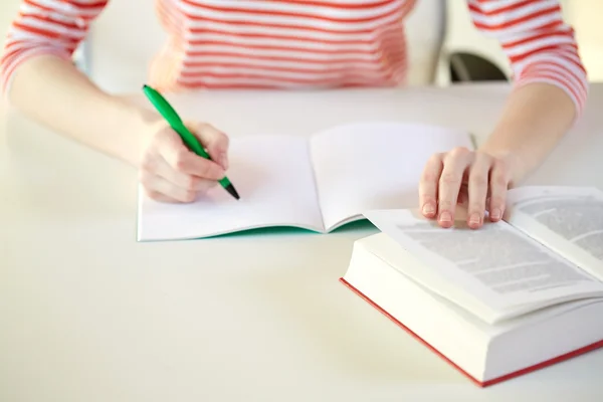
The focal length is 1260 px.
How long is the green pen near x=183, y=131 in actual size?
A) 0.9 feet
B) 1.7 feet
C) 0.5 feet
D) 0.2 feet
C
Depth estimate for the green pen near x=183, y=131, please.
A) 11.9 feet
B) 4.1 feet
C) 7.0 feet
D) 20.5 feet
B
what depth is the open book near x=307, y=182 at
A) 2.1 feet
B) 4.2 feet
B
